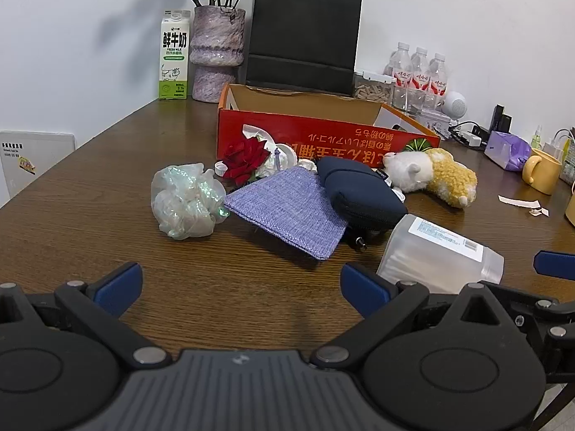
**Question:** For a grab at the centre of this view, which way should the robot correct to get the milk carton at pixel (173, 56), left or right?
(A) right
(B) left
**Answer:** B

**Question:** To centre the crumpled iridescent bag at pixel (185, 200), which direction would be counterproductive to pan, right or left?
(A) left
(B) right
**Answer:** B

